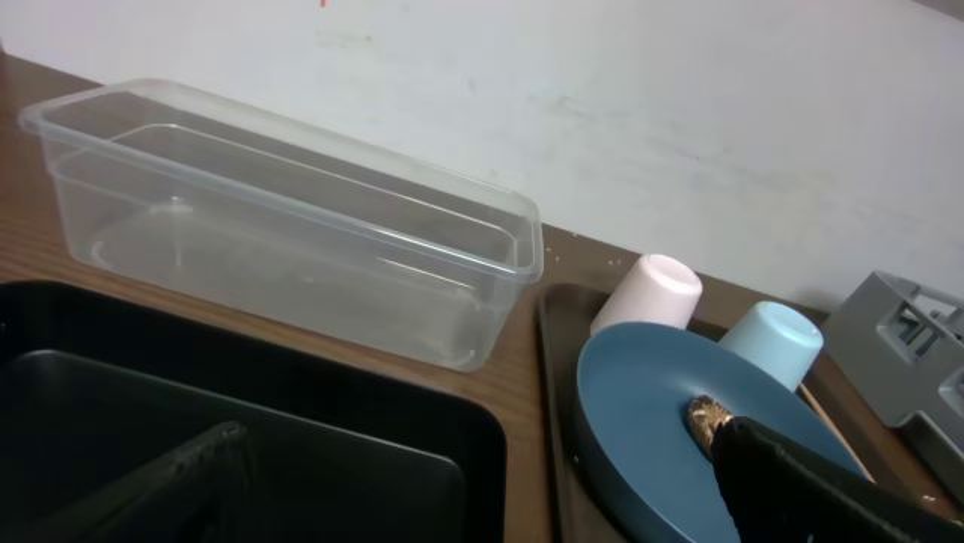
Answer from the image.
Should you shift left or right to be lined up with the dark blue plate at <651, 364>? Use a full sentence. The side of the gripper that the dark blue plate at <651, 364> is on is the right.
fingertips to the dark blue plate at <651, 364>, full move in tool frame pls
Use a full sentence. It's 13.2 cm right, 16.3 cm down and 24.5 cm forward in the gripper's frame.
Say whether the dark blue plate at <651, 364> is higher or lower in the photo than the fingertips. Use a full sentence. The dark blue plate at <651, 364> is higher in the photo.
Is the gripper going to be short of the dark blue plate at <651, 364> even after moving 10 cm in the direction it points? Yes.
